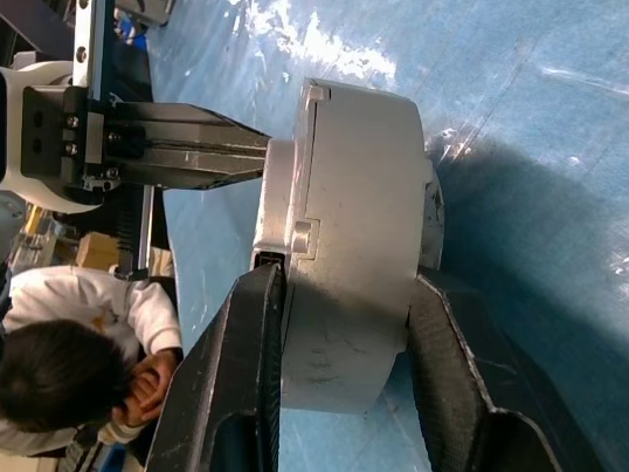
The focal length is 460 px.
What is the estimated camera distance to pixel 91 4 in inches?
5.92

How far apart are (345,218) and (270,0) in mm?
308

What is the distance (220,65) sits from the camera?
41.0 centimetres

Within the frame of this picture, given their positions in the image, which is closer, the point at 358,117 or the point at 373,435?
the point at 358,117

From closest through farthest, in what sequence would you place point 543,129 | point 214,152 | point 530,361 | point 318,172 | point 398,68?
point 530,361 < point 318,172 < point 543,129 < point 214,152 < point 398,68

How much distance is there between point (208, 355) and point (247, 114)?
10.51 inches

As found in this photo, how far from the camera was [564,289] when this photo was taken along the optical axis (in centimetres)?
10.1

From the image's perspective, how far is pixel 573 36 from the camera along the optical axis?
11.8 centimetres

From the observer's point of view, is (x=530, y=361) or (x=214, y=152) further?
(x=214, y=152)

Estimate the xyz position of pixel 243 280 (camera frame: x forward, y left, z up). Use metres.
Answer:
(0.084, 0.013, -0.008)

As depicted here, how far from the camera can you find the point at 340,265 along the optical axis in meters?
0.09

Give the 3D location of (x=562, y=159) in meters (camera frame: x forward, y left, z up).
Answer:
(0.111, -0.058, 0.018)

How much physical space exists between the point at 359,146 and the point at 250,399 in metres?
0.06

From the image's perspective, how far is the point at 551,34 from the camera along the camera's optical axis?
124 mm

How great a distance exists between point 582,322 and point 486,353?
0.04 metres

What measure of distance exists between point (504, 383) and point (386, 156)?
0.156 ft

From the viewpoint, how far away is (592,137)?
0.11 meters

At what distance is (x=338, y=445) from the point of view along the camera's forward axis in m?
0.14

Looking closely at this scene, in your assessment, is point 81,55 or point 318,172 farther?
point 81,55

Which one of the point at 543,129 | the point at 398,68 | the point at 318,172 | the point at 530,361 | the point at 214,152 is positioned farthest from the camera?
the point at 398,68

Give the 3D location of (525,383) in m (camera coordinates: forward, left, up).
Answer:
(0.065, -0.029, -0.020)

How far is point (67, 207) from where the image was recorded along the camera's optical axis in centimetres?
18.3

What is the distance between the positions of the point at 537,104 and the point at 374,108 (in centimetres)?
4.9
